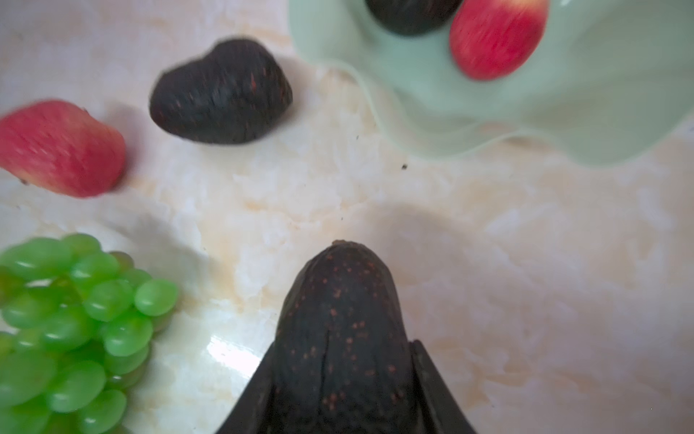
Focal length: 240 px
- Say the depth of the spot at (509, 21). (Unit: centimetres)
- approx. 12.7 cm
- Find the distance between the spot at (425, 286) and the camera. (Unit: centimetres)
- approx. 14.8 cm
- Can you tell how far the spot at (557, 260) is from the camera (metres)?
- approx. 0.145 m
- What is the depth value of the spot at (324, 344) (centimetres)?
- approx. 6.6 cm
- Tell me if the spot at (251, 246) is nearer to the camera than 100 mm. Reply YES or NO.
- NO
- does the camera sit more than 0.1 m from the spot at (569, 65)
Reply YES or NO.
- YES
